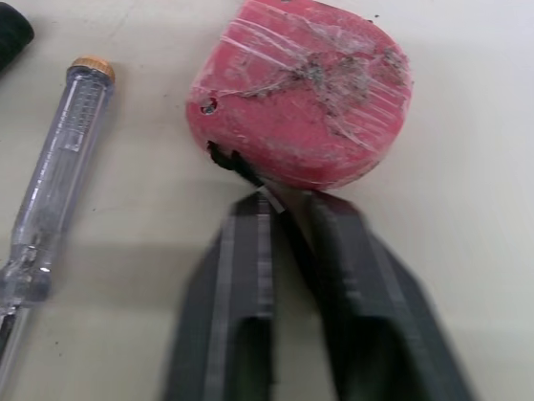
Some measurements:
Please check if the scuffed red tape measure's width goes beyond 0.12 m.
No
Please give distance of the screwdriver at [22, 284] from the scuffed red tape measure at [302, 88]. (in m)
0.080 m
So how far away from us is the scuffed red tape measure in this picture in m?
0.095 m
